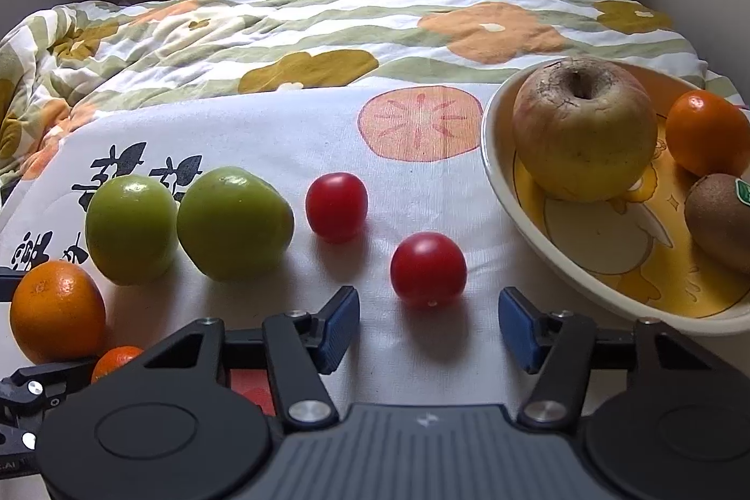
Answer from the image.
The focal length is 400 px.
Query: If tape were laid horizontally from the left edge of the picture, which would it reach only using more tape, the red cherry tomato @ <428, 266> or the kiwi? Format: JSON
Result: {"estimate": "the kiwi"}
Query: Which edge of the photo, right or left, is the bowl @ <626, 251> nearer to? Format: JSON
Result: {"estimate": "right"}
Query: Which half of the picture would contain the kiwi, left or right, after a flip that keeps the left and right edges where they are? Format: JSON
Result: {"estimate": "right"}
